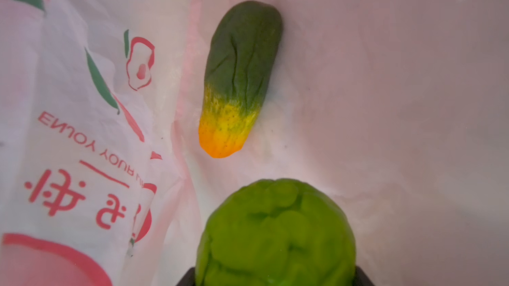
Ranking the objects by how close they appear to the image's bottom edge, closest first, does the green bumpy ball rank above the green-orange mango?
yes
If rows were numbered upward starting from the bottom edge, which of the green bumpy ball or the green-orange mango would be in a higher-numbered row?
the green-orange mango
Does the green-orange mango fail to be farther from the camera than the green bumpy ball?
no
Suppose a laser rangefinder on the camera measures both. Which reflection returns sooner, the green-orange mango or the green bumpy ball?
the green bumpy ball
